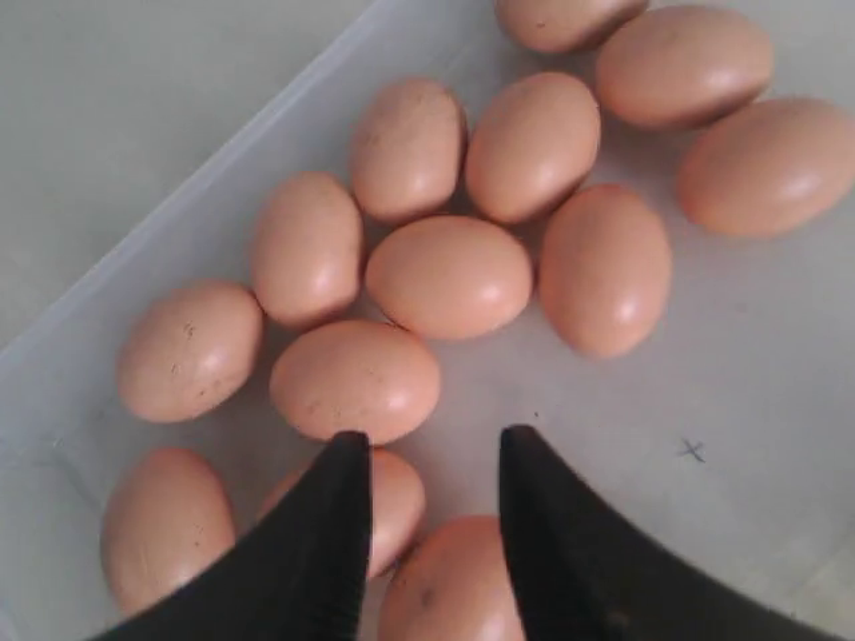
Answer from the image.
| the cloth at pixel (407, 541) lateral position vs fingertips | cloth not found |
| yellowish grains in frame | nope |
